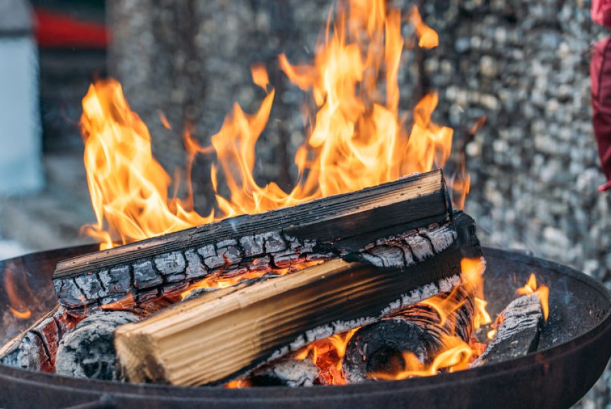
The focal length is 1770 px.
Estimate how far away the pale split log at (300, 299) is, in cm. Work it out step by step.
Endpoints: (121, 368), (481, 251)
Actual size ≈ 27.8 cm
Size in the image = √((481 - 121)² + (368 - 251)²) = 379 px
Distance from the camera = focal length · actual size / size in the image = 1770 · 27.8 / 379 = 129.8 cm
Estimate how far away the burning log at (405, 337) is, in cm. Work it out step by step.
Endpoints: (341, 364), (473, 314)
Actual size ≈ 10.7 cm
Size in the image = √((473 - 341)² + (364 - 314)²) = 141 px
Distance from the camera = focal length · actual size / size in the image = 1770 · 10.7 / 141 = 134.3 cm
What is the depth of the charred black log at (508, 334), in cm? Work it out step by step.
Endpoints: (537, 294), (473, 366)
Actual size ≈ 7.5 cm
Size in the image = √((537 - 473)² + (366 - 294)²) = 96 px
Distance from the camera = focal length · actual size / size in the image = 1770 · 7.5 / 96 = 138.3 cm
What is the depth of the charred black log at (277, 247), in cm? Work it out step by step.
Endpoints: (60, 302), (453, 210)
Actual size ≈ 31.0 cm
Size in the image = √((453 - 60)² + (302 - 210)²) = 404 px
Distance from the camera = focal length · actual size / size in the image = 1770 · 31.0 / 404 = 135.8 cm
